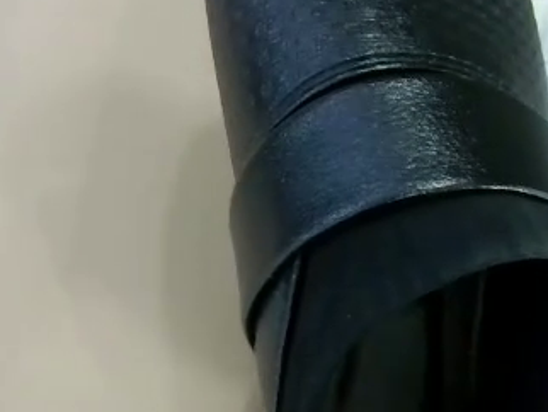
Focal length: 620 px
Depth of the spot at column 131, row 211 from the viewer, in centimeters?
36.8 centimeters
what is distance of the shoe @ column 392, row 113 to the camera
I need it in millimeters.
97 millimeters
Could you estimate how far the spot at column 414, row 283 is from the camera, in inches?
3.4 inches
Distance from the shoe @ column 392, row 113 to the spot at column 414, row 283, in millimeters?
27 millimeters
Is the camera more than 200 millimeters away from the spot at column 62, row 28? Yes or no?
yes
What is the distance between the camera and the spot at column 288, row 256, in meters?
0.093 meters
